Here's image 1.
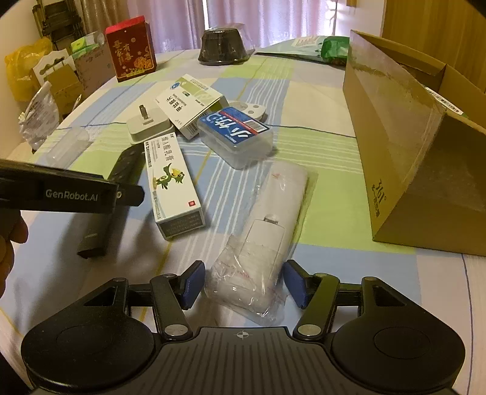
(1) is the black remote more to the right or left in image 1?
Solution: left
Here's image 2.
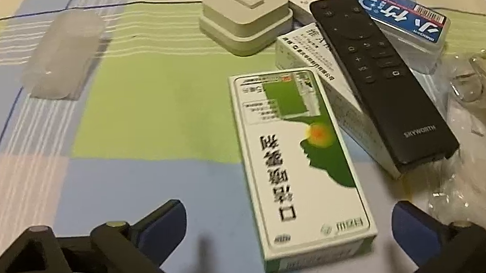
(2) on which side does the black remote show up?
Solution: right
